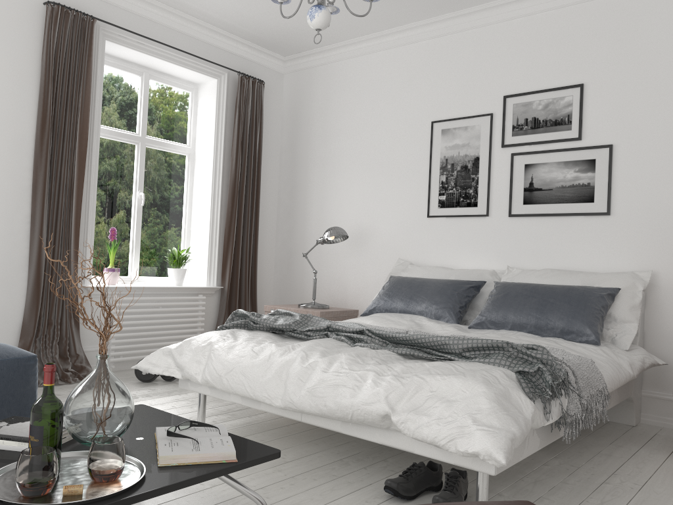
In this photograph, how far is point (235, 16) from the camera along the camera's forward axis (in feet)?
16.5

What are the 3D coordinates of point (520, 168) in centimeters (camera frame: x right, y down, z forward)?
(139, -64, 440)

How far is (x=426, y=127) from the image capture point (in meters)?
4.94

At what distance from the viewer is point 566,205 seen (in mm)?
4170

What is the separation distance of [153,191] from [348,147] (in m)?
1.84

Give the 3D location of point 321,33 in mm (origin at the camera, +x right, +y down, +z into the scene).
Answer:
(-134, -1990, 5293)

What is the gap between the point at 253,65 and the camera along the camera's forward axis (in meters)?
5.74

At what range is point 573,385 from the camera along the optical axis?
7.97 feet

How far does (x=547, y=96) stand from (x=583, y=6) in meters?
0.66

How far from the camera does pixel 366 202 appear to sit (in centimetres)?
531

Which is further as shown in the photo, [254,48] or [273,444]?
[254,48]

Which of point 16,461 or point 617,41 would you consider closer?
point 16,461

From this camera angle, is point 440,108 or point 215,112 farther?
point 215,112

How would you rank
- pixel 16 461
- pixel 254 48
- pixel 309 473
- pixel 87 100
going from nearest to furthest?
pixel 16 461 < pixel 309 473 < pixel 87 100 < pixel 254 48

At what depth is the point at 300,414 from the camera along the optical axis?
2.64 m

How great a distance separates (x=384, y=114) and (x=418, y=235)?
116 centimetres

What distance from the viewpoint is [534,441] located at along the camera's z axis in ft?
7.66

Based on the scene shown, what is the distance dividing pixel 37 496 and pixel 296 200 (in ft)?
15.0

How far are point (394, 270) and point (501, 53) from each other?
1907 mm

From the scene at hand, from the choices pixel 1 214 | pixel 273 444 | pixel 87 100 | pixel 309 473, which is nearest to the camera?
pixel 309 473

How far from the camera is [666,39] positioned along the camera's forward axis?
3.82 metres

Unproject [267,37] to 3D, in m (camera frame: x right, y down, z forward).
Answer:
(-0.64, -2.01, 5.46)

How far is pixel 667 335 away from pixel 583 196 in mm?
1059
